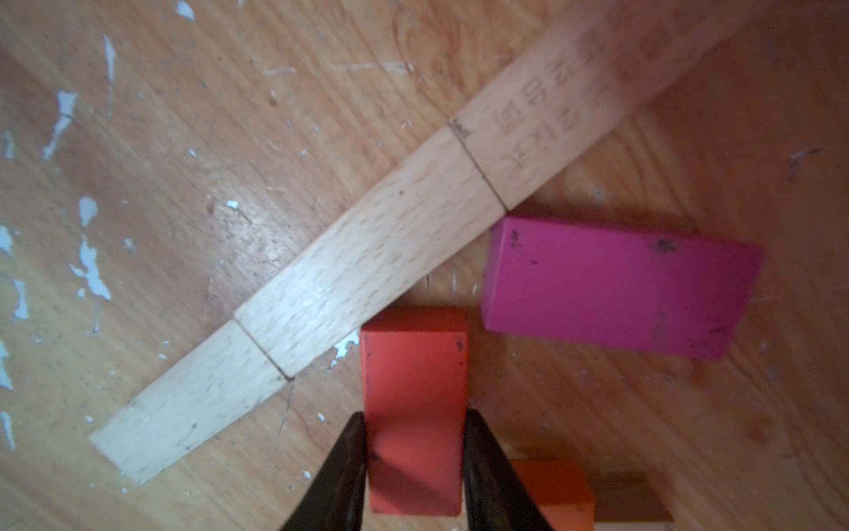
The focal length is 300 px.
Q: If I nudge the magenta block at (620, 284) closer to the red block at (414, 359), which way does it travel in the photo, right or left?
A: left
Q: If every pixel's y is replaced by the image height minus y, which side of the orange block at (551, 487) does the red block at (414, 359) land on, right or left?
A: left
